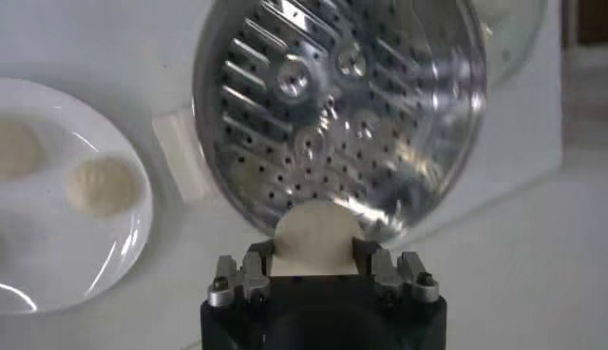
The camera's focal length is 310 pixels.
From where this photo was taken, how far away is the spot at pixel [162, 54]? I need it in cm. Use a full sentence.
The depth of the spot at pixel [162, 54] is 42.7 cm.
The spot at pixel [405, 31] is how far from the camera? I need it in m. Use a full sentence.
The estimated depth of the spot at pixel [405, 31] from the camera is 0.365 m.
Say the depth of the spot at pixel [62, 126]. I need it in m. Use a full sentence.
Looking through the camera, the spot at pixel [62, 126] is about 0.404 m away.
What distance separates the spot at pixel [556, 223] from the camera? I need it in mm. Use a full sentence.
The depth of the spot at pixel [556, 223] is 689 mm.
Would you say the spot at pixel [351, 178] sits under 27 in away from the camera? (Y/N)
Y.
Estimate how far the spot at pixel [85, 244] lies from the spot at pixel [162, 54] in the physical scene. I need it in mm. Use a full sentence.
distance from the spot at pixel [162, 54] to the spot at pixel [85, 244] is roughly 295 mm
